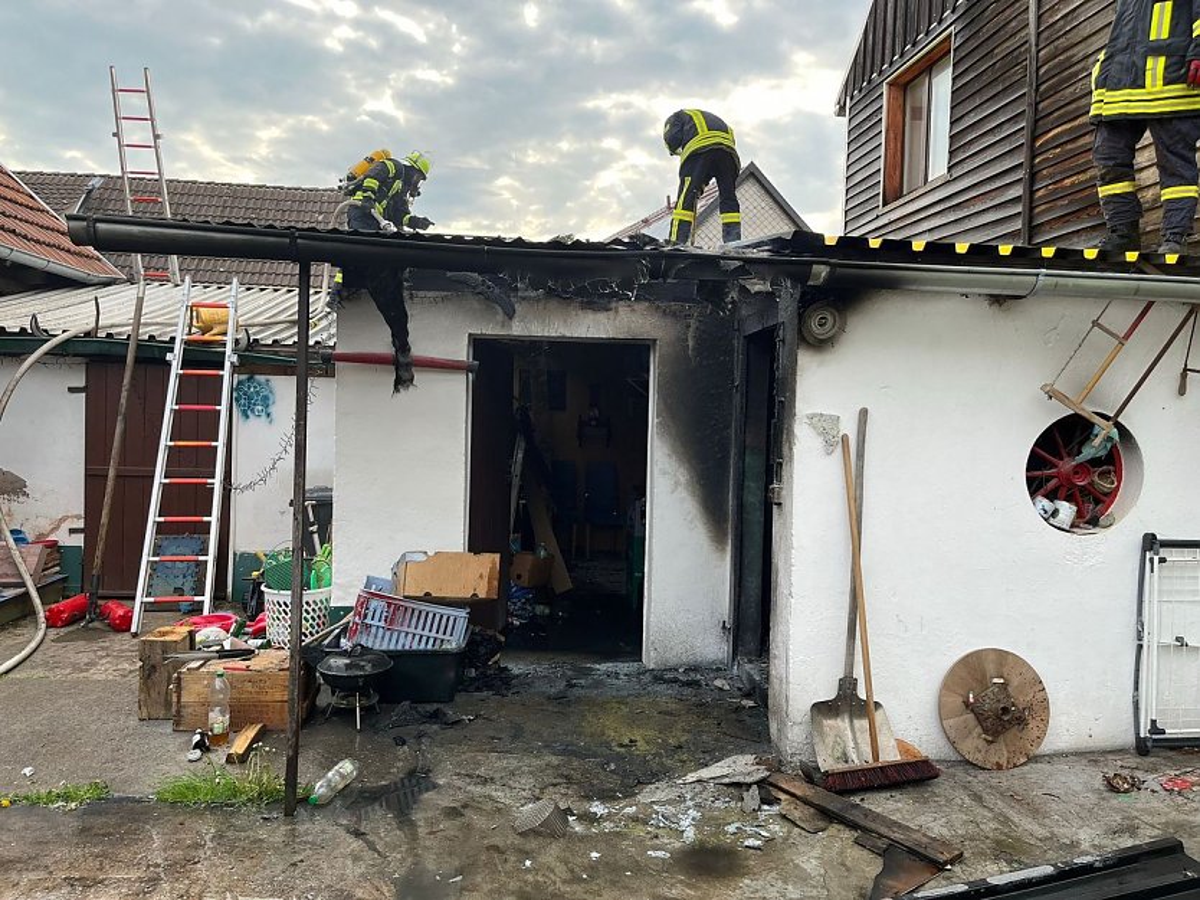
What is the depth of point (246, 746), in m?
4.836
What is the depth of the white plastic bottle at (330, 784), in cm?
431.6
